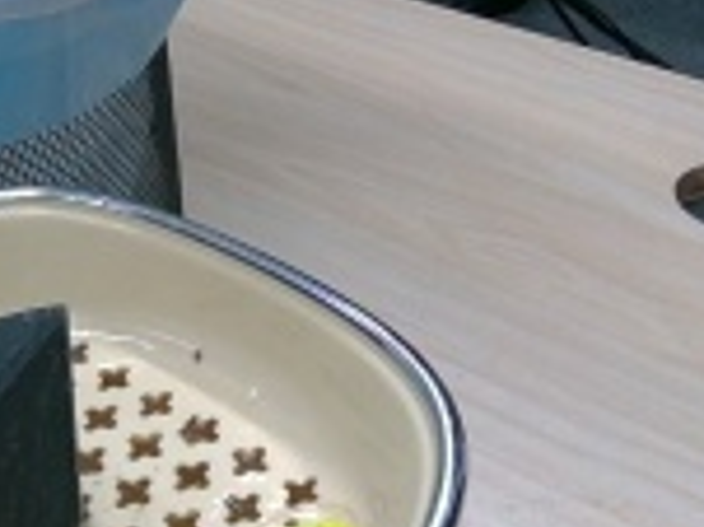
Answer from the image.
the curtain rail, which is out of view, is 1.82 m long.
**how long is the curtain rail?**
1.82 m

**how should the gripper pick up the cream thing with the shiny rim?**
pinch the rim and keep it level

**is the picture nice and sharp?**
no, it's rather soft and blurry with little fine detail.

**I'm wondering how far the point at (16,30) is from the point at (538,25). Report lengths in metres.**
1.784

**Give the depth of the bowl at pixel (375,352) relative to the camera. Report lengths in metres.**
0.179

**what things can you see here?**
cream dish with holes, translucent blue container, dark mesh object, wood-look tabletop, dark cables

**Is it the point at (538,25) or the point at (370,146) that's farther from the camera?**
point at (538,25)

